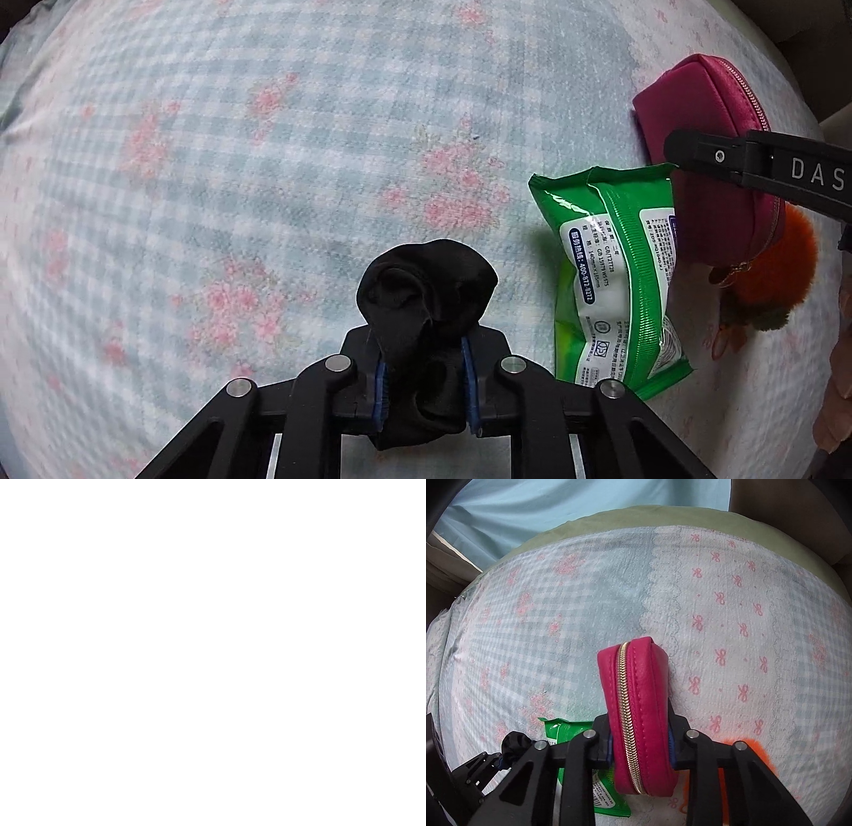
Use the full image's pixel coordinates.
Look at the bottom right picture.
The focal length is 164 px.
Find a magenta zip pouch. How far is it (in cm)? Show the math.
Pixel: (639, 706)
Endpoints: (608, 723), (668, 715)
Size in pixels = √((668 - 608)² + (723 - 715)²) = 61 px
Actual size ≈ 3.3 cm
Depth = focal length × actual size / size in pixels = 164 × 3.3 / 61 = 8.9 cm
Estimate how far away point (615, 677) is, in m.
0.088
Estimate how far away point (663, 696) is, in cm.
9.0
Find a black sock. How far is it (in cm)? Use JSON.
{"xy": [514, 744], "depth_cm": 13.1}
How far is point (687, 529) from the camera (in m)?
0.165
